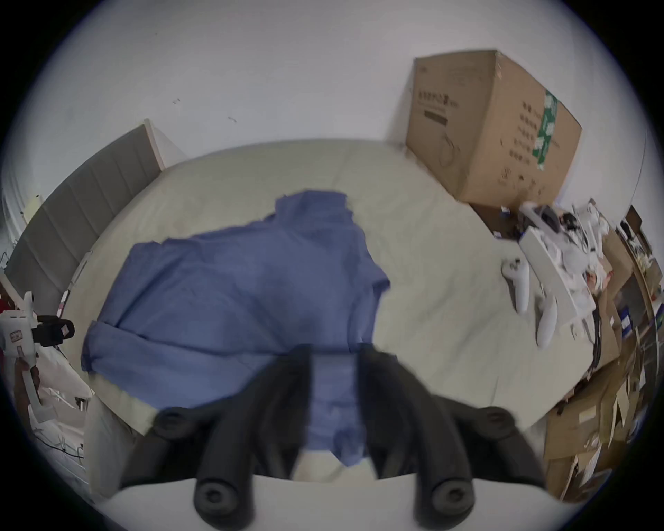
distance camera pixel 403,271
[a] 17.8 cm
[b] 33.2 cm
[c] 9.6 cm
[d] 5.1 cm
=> b
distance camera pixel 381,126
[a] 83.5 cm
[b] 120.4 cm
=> a
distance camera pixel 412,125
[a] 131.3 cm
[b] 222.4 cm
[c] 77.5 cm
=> c
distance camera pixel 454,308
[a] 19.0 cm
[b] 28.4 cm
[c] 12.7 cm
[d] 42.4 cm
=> b
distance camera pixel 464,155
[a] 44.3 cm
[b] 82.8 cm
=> a
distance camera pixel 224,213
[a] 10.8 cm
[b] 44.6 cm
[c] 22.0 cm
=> b
